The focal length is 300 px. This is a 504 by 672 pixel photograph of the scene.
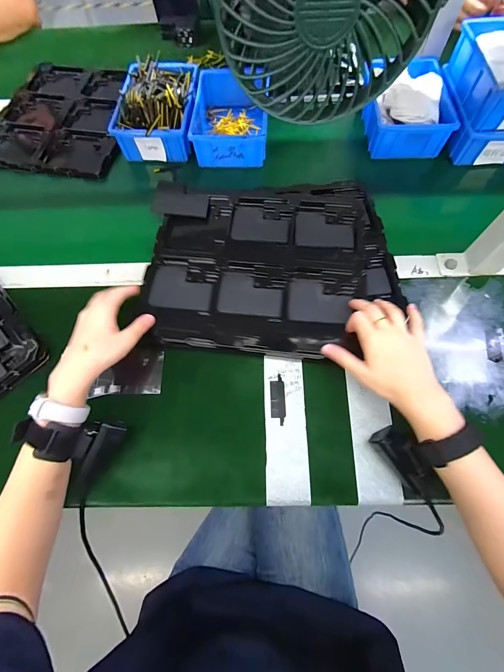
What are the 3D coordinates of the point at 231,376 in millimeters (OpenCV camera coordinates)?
(-27, 56, 414)

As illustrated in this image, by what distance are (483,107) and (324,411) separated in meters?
0.544

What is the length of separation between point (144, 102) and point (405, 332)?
1.920 feet

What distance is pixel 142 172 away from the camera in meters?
0.612

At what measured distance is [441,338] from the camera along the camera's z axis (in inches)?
16.83

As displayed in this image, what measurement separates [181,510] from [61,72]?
4.524ft

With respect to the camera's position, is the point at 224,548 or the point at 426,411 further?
the point at 224,548

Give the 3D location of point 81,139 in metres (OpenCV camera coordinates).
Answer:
(-0.346, -0.400, 0.618)

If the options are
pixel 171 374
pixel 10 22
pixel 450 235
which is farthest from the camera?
pixel 10 22

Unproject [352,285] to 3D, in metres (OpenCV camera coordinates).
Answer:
(0.145, -0.073, 0.438)

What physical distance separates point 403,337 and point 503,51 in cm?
55.8

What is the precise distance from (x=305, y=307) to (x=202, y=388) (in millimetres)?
183

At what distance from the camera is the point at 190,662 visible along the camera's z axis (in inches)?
12.57

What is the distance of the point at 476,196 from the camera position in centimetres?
61.9

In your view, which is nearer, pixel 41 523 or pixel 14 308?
pixel 41 523

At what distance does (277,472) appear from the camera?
1.207 ft

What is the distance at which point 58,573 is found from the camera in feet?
2.893

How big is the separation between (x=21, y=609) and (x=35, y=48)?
1154 millimetres

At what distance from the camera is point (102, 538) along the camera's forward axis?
3.529ft

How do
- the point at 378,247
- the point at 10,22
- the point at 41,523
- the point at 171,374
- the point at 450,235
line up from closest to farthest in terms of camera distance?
the point at 41,523
the point at 171,374
the point at 378,247
the point at 450,235
the point at 10,22

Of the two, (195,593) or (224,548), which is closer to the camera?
(195,593)

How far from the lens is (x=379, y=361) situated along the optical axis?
35.1cm

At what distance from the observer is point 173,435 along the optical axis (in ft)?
1.271
